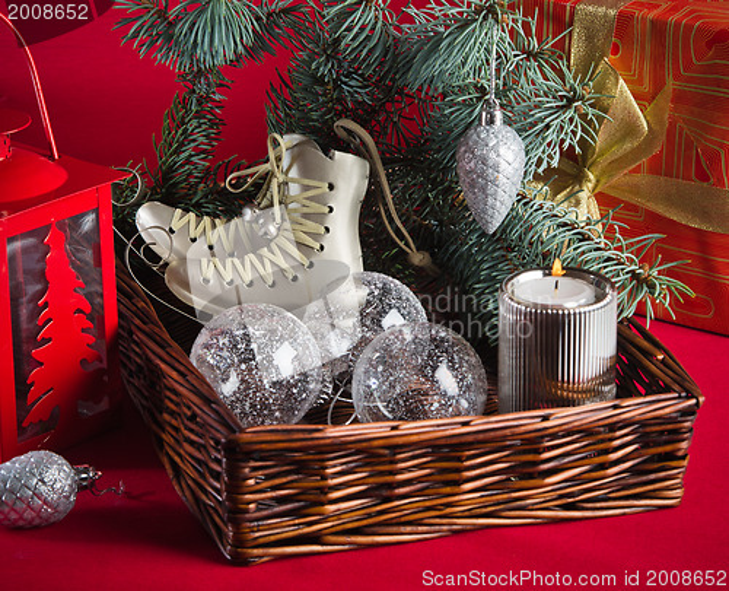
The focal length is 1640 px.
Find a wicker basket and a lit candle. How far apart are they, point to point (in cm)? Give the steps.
Wicker basket: at (407, 456), depth ≈ 85.2 cm
Lit candle: at (556, 339), depth ≈ 88.3 cm
Difference across the image ≈ 10.0 cm
Depth difference = 88.3 - 85.2 = 3.1 cm
Straight-line distance = sqrt(difference across the image^2 + depth difference^2) = sqrt(10.0^2 + 3.1^2) = 10.5 cm
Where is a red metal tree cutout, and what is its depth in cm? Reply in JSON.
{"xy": [61, 340], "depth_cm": 94.6}
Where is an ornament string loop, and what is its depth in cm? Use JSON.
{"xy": [384, 193], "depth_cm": 102.7}
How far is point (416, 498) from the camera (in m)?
0.87
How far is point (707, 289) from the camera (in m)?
1.10
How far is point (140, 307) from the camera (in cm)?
96.6
